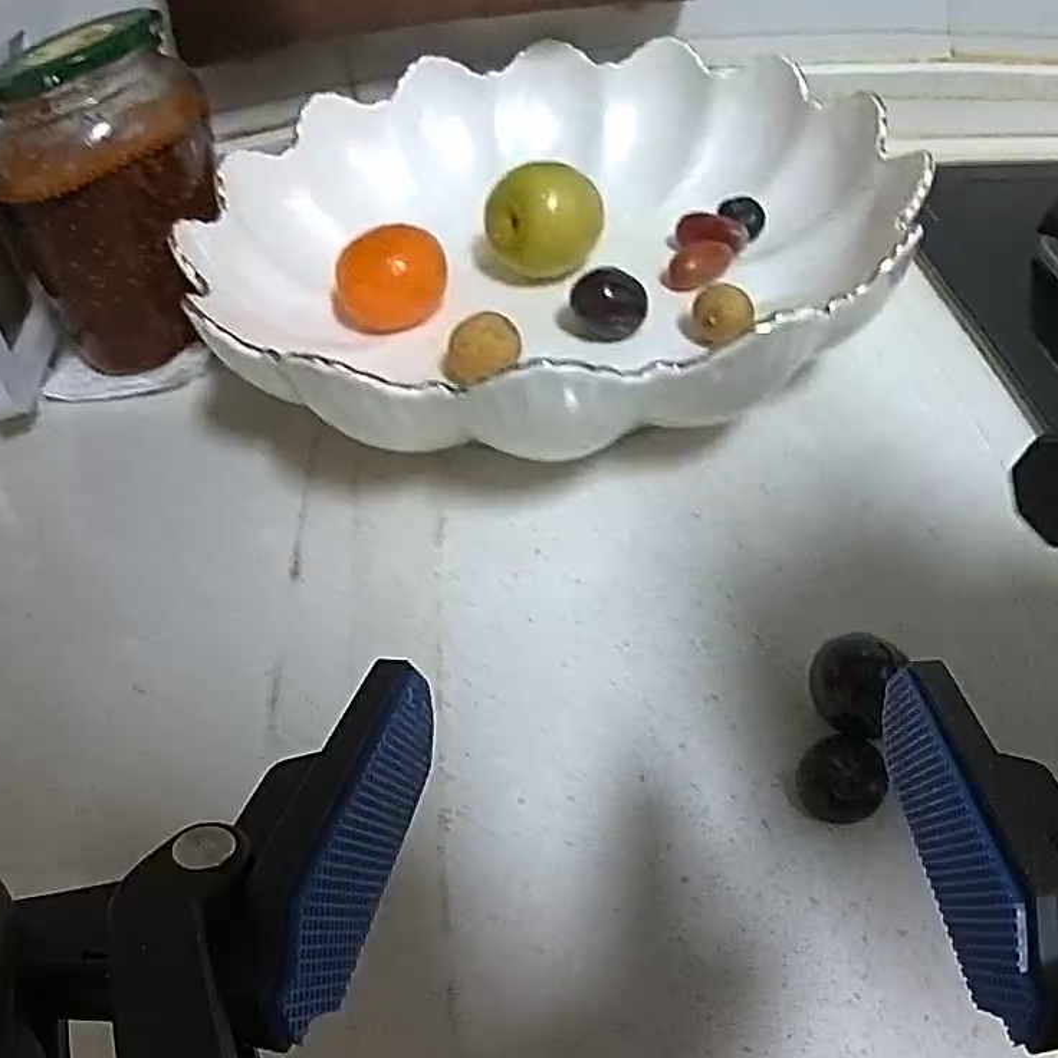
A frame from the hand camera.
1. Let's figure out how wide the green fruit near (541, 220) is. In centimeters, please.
4.9 centimeters, roughly.
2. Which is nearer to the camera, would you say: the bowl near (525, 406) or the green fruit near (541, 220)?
The bowl sits closer.
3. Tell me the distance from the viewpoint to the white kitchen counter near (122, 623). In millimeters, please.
Roughly 247 millimeters.
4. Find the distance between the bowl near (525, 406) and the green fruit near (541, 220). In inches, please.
Just about 5.3 inches.
